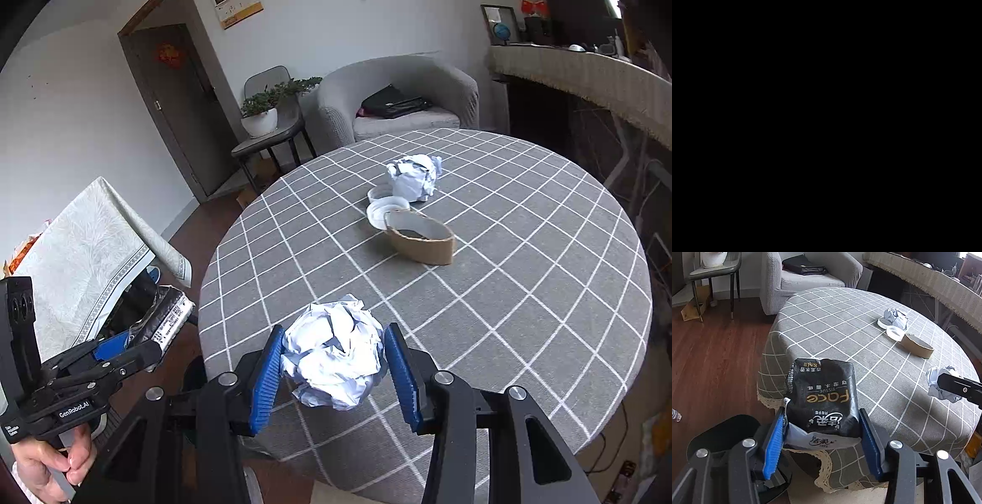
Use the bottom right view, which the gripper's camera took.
What's the distance from my viewpoint to the grey armchair @ 812,282? Tell me briefly.
=> 0.99 m.
How far away does the potted plant @ 717,256 sit from the point where this was shot? Tell me briefly.
=> Close to 0.80 m.
Which has the lower depth value, the long draped counter @ 944,289 or the black tissue pack @ 823,403? Tell me briefly.
=> The closer one is the black tissue pack.
Tell me the distance from the camera to the black bin @ 722,436. Tell me briefly.
=> 0.37 m or so.
From the camera's viewpoint, is the round table @ 836,340 closer in than point 720,398?
=> Yep
Range to point 853,499? Tell me briefly.
=> About 0.51 m.
i need the depth for point 704,302
Tell me briefly.
=> Looks like 1.10 m.
From the camera, how far is point 795,308? Tell me briefly.
=> Looks like 0.30 m.
